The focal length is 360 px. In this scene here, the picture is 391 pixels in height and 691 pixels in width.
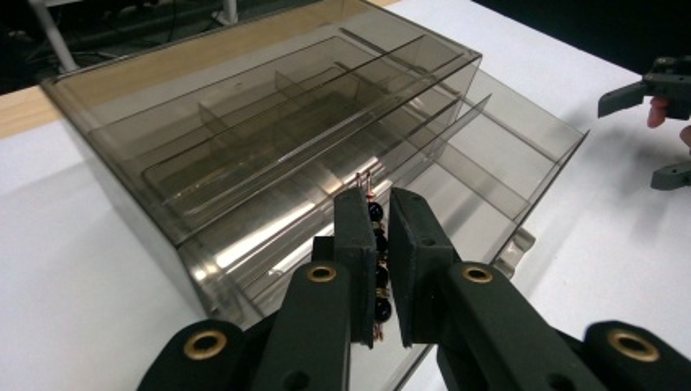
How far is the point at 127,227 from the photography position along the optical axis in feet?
0.807

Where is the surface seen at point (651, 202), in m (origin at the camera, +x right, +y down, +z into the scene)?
(0.289, 0.007, 0.332)

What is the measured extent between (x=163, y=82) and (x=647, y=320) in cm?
37.5

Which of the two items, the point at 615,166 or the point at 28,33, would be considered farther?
the point at 28,33

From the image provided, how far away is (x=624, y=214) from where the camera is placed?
31.8cm

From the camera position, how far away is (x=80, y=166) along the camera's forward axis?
275 millimetres

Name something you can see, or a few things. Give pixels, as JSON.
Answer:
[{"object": "drawer", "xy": [520, 163]}]

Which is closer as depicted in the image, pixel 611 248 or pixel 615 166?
pixel 611 248

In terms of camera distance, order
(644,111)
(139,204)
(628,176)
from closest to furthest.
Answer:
(139,204)
(628,176)
(644,111)

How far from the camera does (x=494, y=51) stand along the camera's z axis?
1.594ft

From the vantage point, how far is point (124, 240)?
0.240m

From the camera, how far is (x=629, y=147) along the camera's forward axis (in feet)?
1.259

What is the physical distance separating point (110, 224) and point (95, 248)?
0.064 ft

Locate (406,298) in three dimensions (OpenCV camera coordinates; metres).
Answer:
(0.014, 0.024, 0.080)

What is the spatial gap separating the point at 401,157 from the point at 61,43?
152.4cm

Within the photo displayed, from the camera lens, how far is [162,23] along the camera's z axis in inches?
67.72

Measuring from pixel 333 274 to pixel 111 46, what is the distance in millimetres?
1920

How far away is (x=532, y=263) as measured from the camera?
0.893 ft
